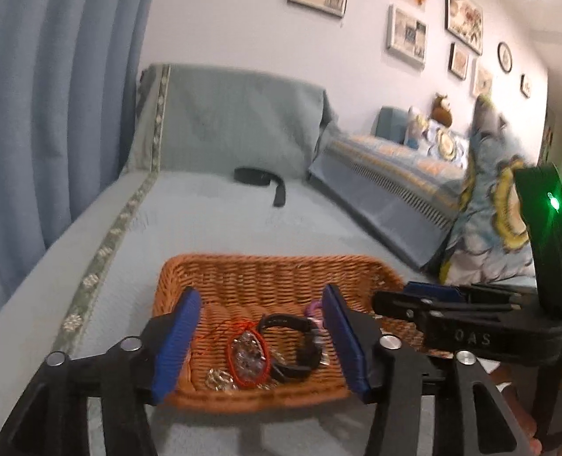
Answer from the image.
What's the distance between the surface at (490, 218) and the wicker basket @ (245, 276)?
roughly 441 mm

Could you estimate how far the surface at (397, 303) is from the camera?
roughly 172 mm

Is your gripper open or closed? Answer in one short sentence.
My gripper is open.

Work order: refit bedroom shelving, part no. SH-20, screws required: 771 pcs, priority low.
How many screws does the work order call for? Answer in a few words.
771 pcs

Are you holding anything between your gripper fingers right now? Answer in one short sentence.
No, there is nothing gripped between my fingers.

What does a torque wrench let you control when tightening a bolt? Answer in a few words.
How much torque is applied

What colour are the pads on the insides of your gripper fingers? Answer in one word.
Blue

